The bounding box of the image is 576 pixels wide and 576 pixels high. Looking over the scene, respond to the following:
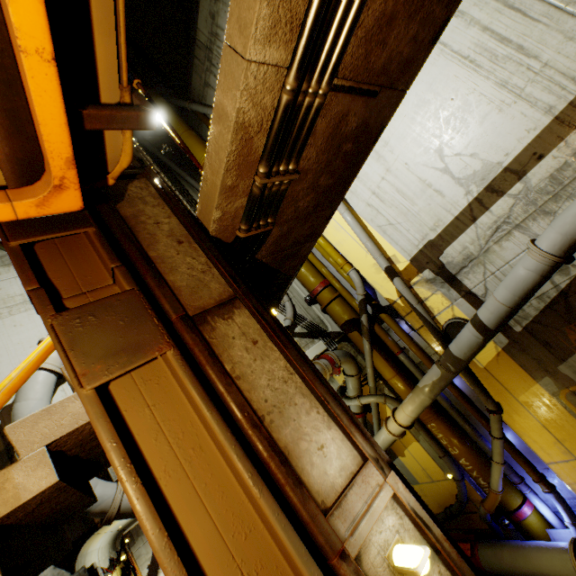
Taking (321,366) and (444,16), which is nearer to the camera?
(444,16)

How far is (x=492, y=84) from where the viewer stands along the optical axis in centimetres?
514

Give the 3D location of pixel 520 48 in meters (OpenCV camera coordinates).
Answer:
(3.85, -3.97, 4.76)

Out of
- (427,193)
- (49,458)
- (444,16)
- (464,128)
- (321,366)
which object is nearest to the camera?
(49,458)

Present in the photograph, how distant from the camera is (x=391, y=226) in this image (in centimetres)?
738

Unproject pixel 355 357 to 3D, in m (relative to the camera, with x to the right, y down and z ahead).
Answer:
(2.31, 2.41, 9.94)

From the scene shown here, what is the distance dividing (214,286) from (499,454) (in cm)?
852

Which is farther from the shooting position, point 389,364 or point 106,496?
point 389,364

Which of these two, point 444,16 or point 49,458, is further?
point 444,16

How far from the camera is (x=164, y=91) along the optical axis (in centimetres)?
1261

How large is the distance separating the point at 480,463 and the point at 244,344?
30.1 feet

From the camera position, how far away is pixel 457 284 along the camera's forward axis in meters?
6.74

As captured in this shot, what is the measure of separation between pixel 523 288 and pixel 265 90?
526 cm

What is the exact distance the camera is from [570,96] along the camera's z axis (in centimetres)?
457

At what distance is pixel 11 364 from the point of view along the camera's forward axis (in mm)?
6125

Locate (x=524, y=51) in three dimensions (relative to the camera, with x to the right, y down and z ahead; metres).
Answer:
(3.89, -3.89, 4.75)

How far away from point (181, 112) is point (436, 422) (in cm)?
1486

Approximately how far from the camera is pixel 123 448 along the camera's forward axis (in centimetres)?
131

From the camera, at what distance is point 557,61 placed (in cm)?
454

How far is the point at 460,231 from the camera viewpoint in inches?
249

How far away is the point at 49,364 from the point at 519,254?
9.24m

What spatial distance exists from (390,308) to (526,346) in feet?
11.0

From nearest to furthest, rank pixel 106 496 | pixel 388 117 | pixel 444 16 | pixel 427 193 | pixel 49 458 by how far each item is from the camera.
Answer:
1. pixel 49 458
2. pixel 444 16
3. pixel 388 117
4. pixel 106 496
5. pixel 427 193
